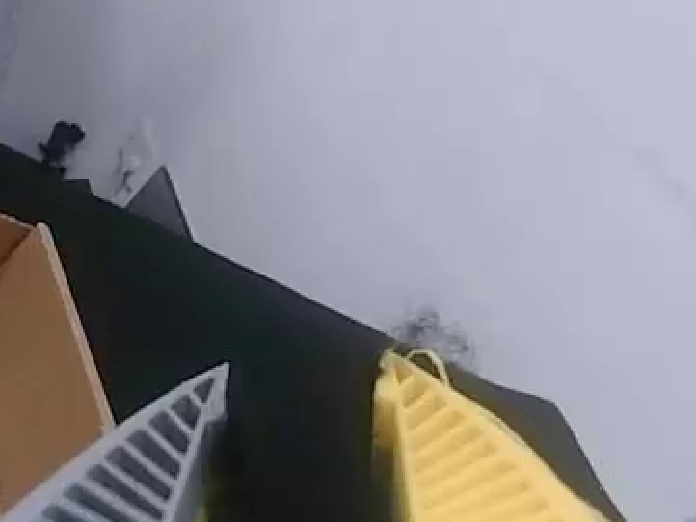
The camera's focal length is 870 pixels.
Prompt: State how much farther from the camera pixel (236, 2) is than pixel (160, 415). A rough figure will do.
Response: 1221 millimetres

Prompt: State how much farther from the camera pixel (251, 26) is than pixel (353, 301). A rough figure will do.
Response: 239 millimetres

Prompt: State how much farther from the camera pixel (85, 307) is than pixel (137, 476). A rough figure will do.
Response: 336 millimetres

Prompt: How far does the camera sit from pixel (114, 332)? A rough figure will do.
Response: 439 millimetres

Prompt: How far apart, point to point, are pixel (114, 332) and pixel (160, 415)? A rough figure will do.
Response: 338 millimetres

